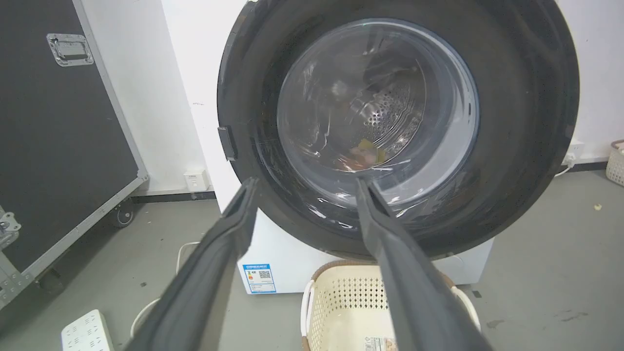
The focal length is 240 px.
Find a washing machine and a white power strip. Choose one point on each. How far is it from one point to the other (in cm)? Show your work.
Washing machine: at (410, 94), depth ≈ 43.1 cm
White power strip: at (85, 337), depth ≈ 57.9 cm
Gap in the image plane ≈ 95.7 cm
Depth gap = 57.9 - 43.1 = 14.8 cm
Straight-line distance = √(gap in the image plane² + depth gap²) = √(95.7² + 14.8²) = 96.8 cm
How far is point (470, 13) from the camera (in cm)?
31.0
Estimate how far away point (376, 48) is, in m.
0.386
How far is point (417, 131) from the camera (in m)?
0.460
